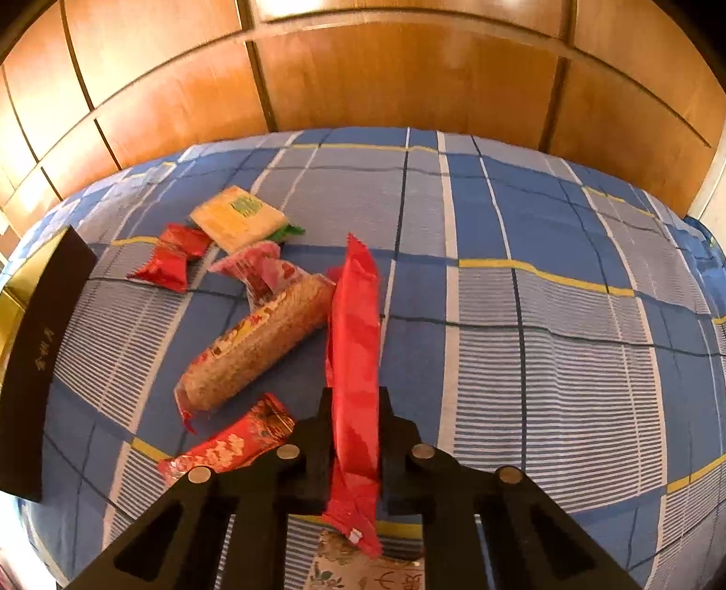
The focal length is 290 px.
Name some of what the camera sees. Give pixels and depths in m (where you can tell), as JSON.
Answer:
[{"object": "red packet", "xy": [353, 329], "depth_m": 0.091}, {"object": "floral packet", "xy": [360, 576]}]

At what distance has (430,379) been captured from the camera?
13.7 centimetres

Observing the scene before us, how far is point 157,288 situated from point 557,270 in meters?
0.297

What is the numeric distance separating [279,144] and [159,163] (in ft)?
0.711

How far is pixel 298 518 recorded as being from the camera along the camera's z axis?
9.7 centimetres

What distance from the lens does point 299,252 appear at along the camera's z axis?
0.191m

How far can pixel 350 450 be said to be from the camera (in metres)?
0.073

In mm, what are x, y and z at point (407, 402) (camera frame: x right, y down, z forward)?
(22, 51, 130)

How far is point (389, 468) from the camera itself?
0.068m

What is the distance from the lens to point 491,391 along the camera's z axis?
0.426 ft

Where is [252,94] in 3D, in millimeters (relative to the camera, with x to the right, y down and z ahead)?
(-150, -286, 311)

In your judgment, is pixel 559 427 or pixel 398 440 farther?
pixel 559 427

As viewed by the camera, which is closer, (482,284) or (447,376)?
(447,376)

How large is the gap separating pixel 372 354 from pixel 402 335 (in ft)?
0.216

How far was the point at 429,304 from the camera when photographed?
0.535 ft

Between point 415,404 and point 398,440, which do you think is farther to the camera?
point 415,404

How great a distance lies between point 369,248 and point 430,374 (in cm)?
9.2

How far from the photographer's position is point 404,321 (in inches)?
6.19
